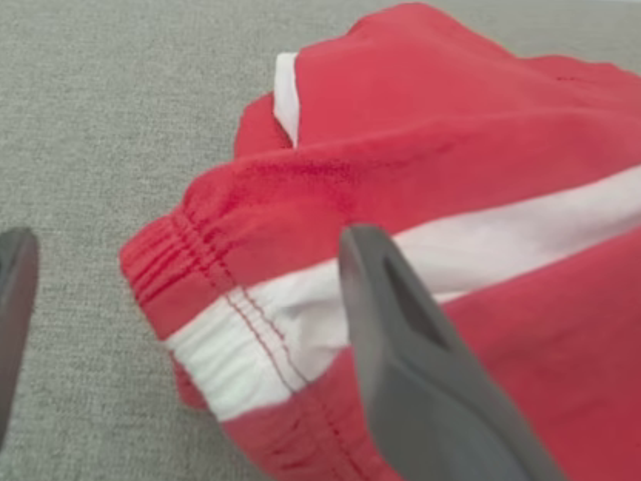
I wonder if the point at (167, 242) is further away from the camera than the point at (201, 457). (yes/no) Answer: no
I wonder if the point at (620, 409) is further away from the camera than the point at (569, 39). (yes/no) Answer: no
distance camera the point at (536, 322)
Give it in m. Answer: approx. 0.143 meters
Can you tell how far the point at (459, 198) is from the camera (m)? Answer: approx. 0.151 meters
